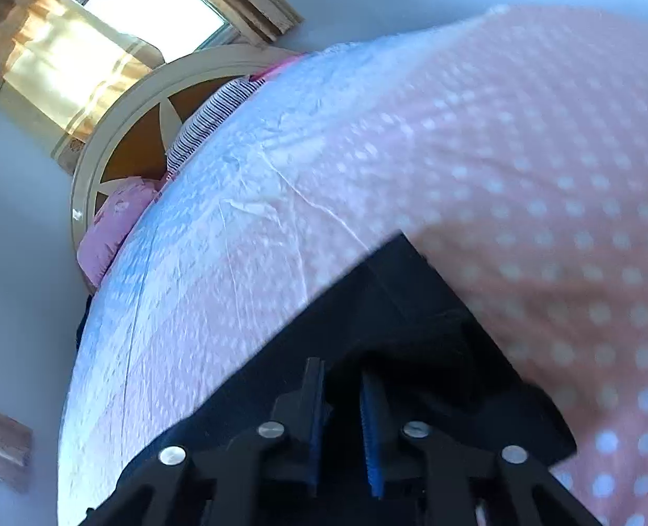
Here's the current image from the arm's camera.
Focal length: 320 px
what is distance between point 220,232 and point 114,53
In metres, please. -> about 1.668 m
Figure out whether point 195,384 or point 220,232 is nearer the camera. -> point 195,384
From this vantage point, how far off is point 215,324 in metres? -> about 0.324 m
Report the point-to-point distance between point 604,205 and point 530,196. In metres, please. -> about 0.045 m
From where the camera stands, is point 530,196 or point 114,53 closer? -> point 530,196
what depth is point 492,182 at
In metres, please. -> about 0.175 m
Please report the distance between the lens and point 604,205. In metres, please. -> about 0.119 m
